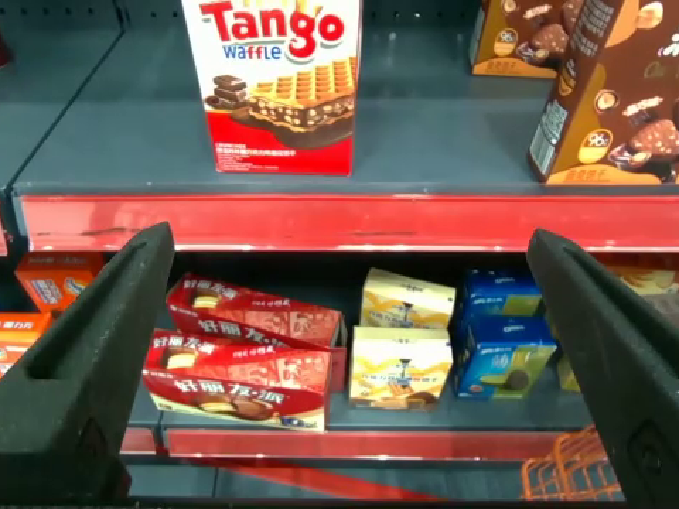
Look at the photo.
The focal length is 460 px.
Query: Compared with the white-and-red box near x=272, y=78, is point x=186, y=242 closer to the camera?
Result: No.
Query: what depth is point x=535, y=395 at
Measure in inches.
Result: 28in.
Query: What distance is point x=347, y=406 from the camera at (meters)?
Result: 0.66m.
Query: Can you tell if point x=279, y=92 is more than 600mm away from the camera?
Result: No.
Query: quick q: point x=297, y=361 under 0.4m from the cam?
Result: No.
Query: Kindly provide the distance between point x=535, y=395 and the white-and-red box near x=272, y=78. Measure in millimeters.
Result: 610mm.
